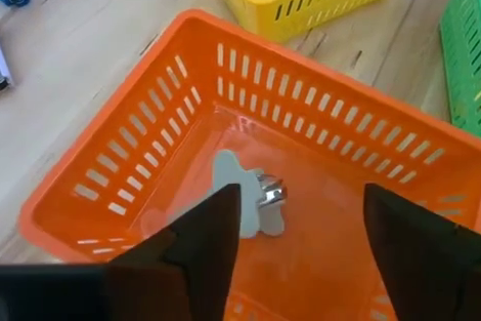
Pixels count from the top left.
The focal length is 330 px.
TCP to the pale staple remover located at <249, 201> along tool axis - 2.0 centimetres
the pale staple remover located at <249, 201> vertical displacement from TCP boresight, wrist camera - 1.3 centimetres down
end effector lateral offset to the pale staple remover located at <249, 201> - 2.0 centimetres left
